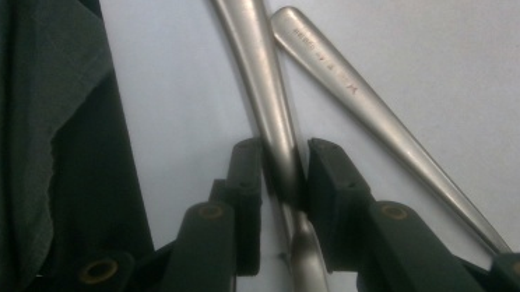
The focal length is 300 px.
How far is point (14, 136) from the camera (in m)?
0.147
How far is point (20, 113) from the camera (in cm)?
14.6
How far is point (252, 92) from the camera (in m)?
0.100
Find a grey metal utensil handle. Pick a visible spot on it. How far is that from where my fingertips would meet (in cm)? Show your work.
Where the fingertips would meet: at (282, 165), depth ≈ 11.2 cm
Grey metal utensil handle: at (301, 38), depth ≈ 10.7 cm
Ahead = object depth - fingertip depth = 10.7 - 11.2 = -0.5 cm
Right of the fingertips ≈ 0.6 cm
Down from the fingertips ≈ -4.5 cm
Distance = sqrt(ahead^2 + right^2 + down^2) = sqrt((-0.5)^2 + 0.6^2 + (-4.5)^2) = 4.6 cm
